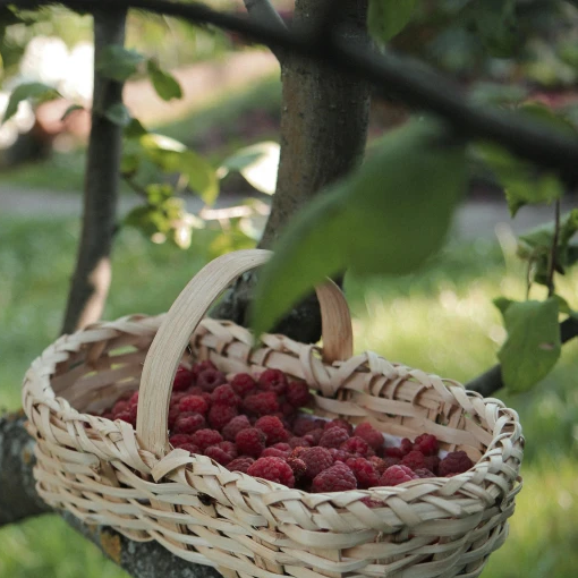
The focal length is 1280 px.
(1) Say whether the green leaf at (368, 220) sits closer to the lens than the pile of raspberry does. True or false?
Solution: true
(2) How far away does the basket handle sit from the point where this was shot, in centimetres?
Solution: About 71.4 centimetres.
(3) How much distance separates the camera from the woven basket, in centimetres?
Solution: The camera is 64.4 centimetres from the woven basket.
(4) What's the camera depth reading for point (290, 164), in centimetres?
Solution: It's about 79.1 centimetres away.
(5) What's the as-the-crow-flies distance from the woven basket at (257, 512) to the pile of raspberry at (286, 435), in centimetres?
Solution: Looks like 14.1 centimetres.
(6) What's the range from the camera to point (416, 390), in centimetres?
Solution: Estimated at 78.6 centimetres.
